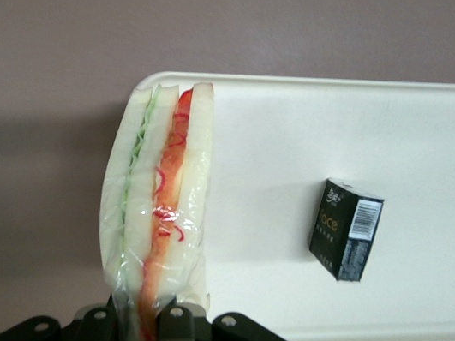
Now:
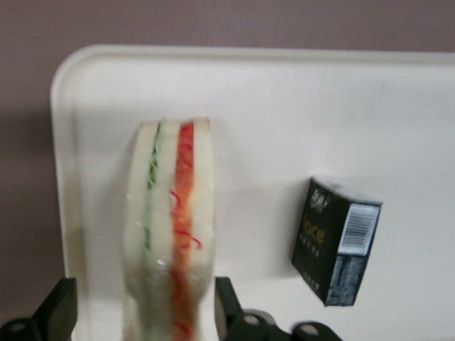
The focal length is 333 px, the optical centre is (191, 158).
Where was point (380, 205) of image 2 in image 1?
[382, 201]
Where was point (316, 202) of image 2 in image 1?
[331, 199]
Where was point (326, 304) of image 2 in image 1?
[337, 279]
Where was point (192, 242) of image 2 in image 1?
moved
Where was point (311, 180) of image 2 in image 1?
[327, 181]
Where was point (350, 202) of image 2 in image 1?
[359, 198]
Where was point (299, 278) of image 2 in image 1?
[316, 261]
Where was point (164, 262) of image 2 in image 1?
moved
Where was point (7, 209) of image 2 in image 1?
[86, 196]
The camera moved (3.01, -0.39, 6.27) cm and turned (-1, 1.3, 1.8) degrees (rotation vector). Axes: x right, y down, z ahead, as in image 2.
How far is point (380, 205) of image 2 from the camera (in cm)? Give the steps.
In image 1: (382, 201)
Lens distortion: small
Corrected for the turn = (382, 201) rotated by (1, -1.3, -1.8) degrees = (373, 189)
Shift in y = 189 - 205 = -16 px
Pixels from centre = 189 - 158 = 31 px
Depth = (focal length * move down - pixels from centre * move ahead) / shift = (333 * (-0.39) - 31 * 6.27) / (-16) = (-129.87 - 194.37) / (-16) = -324.24 / (-16) = 20.3 cm
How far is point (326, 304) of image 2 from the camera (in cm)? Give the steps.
In image 1: (337, 279)
Lens distortion: small
Corrected for the turn = (337, 279) rotated by (1, -1.3, -1.8) degrees = (331, 267)
Shift in y = 267 - 304 = -37 px
Pixels from centre = 267 - 158 = 109 px
Depth = (focal length * move down - pixels from centre * move ahead) / shift = (333 * (-0.39) - 109 * 6.27) / (-37) = (-129.87 - 683.43) / (-37) = -813.3 / (-37) = 22.0 cm
